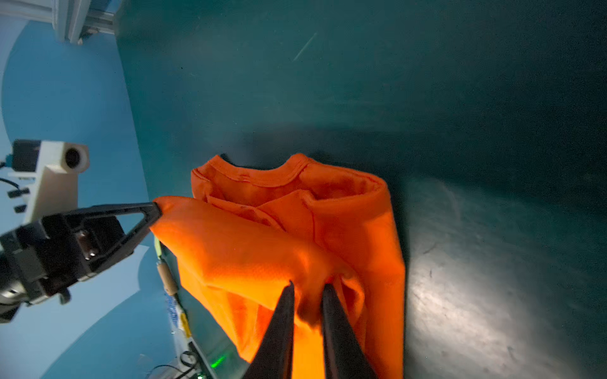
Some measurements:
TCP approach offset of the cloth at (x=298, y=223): 2 in
